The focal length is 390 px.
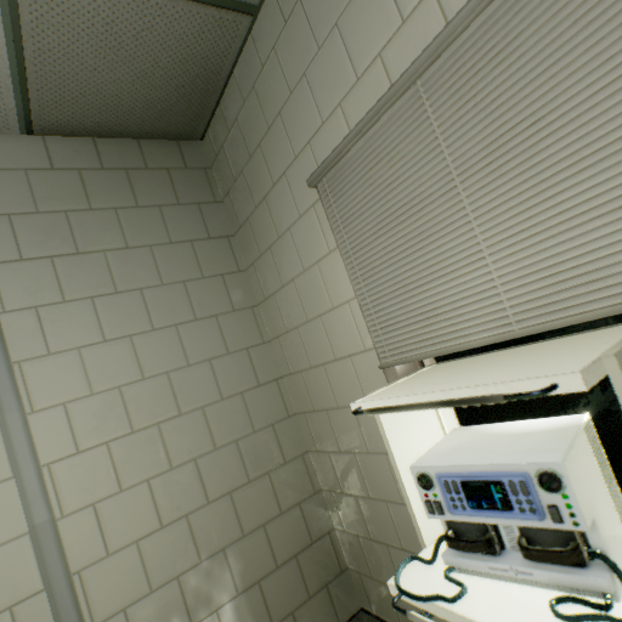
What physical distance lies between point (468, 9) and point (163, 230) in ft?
6.22

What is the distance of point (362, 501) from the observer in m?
2.11

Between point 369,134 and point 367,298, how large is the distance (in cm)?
64

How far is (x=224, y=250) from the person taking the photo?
256cm

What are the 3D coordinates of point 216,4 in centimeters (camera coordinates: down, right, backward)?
(-139, -43, -180)

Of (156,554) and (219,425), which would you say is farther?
(219,425)

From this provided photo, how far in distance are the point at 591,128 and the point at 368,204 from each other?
0.76 m

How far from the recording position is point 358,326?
182cm

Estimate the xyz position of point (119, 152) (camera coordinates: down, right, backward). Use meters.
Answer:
(-0.96, -1.16, -2.39)

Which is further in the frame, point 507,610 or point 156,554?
point 156,554

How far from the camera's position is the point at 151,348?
7.09ft

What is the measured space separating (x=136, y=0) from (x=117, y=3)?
78 millimetres

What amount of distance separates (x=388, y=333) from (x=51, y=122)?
2077 mm

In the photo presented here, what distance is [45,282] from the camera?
199 cm

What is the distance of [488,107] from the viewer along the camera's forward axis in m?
1.12

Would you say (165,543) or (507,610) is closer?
(507,610)

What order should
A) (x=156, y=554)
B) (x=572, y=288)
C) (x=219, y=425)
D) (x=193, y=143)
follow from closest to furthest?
(x=572, y=288)
(x=156, y=554)
(x=219, y=425)
(x=193, y=143)

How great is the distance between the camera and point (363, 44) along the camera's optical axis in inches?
57.8

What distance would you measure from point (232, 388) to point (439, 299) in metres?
1.42

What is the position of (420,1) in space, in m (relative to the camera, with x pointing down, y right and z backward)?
(-0.98, 0.35, -1.26)

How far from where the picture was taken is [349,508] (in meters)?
2.23

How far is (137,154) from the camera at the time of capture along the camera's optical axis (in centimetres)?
245

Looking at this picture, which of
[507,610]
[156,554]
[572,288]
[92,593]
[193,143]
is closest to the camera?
[507,610]
